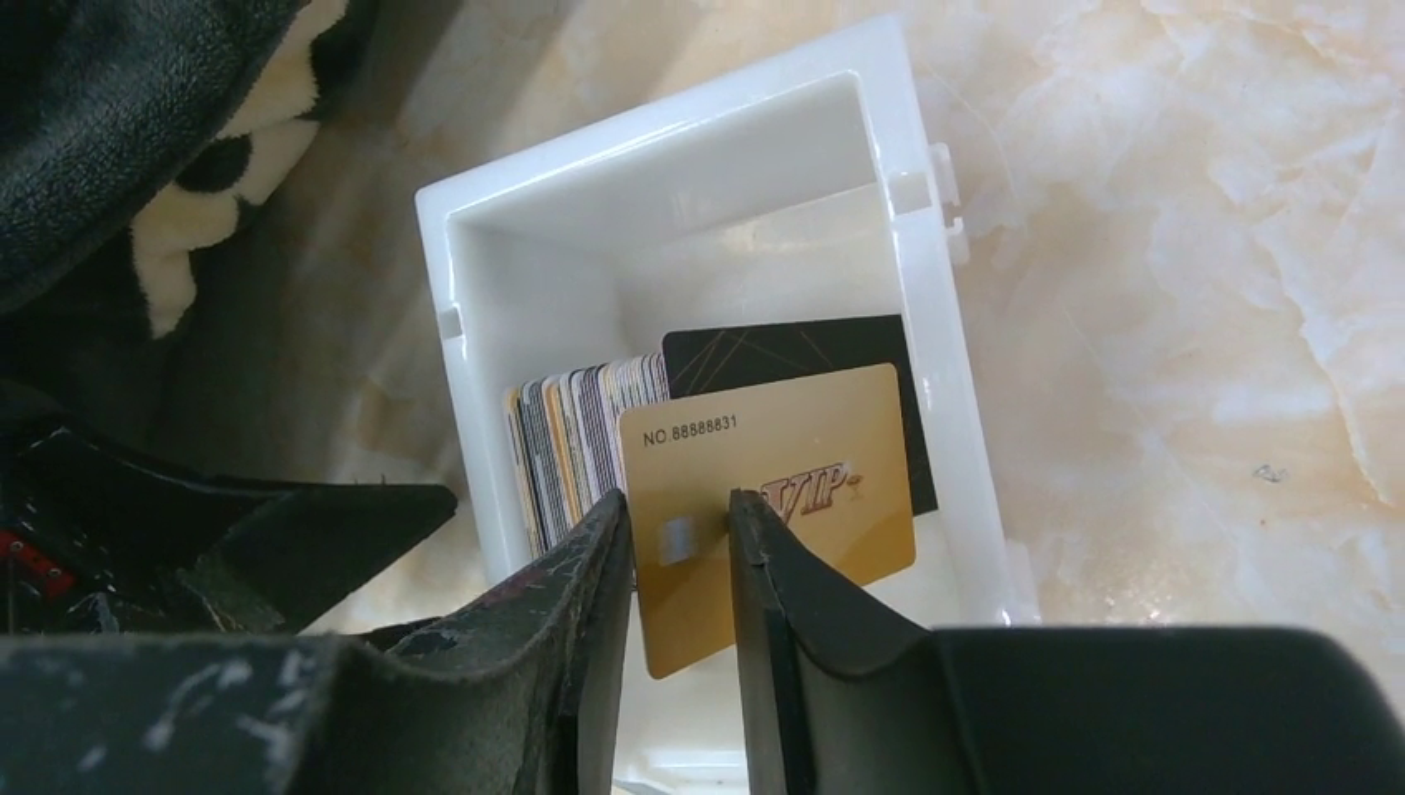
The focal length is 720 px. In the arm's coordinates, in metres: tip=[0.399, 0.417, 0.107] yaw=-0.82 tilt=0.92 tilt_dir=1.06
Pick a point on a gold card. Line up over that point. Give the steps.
Gold card: pixel (797, 439)
Where the gripper would land: (683, 500)
Offset right in the image ~ 0.020 m
Offset up in the image ~ 0.013 m
Image right, in the arm's axes = (cos(yaw), sin(yaw)) = (cos(-0.82), sin(-0.82)) = (0.682, -0.731)
Image up, in the arm's axes = (-sin(yaw), cos(yaw)) = (0.731, 0.682)
Move = offset right * image right + offset up * image up = 0.020 * (0.682, -0.731) + 0.013 * (0.731, 0.682) = (0.023, -0.006) m
Goal = tip + move = (0.399, 0.417) + (0.023, -0.006) = (0.422, 0.411) m
Distance to move = sqrt(0.023**2 + (-0.006)**2) = 0.024 m
Lined up to begin with (within 0.02 m)? 0.024 >= 0.02, so no
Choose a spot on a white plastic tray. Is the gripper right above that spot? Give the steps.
White plastic tray: pixel (734, 207)
Where the gripper would land: (683, 500)
Offset right in the image ~ -0.012 m, ignoring height (the point only appears right of the landing spot because of the viewpoint)
Offset up in the image ~ 0.078 m
Image right, in the arm's axes = (cos(yaw), sin(yaw)) = (cos(-0.82), sin(-0.82)) = (0.682, -0.731)
Image up, in the arm's axes = (-sin(yaw), cos(yaw)) = (0.731, 0.682)
Move = offset right * image right + offset up * image up = -0.012 * (0.682, -0.731) + 0.078 * (0.731, 0.682) = (0.049, 0.062) m
Goal = tip + move = (0.399, 0.417) + (0.049, 0.062) = (0.448, 0.479) m
Distance to move = sqrt(0.049**2 + 0.062**2) = 0.079 m
Lined up (within 0.02 m)? 0.079 >= 0.02, so no
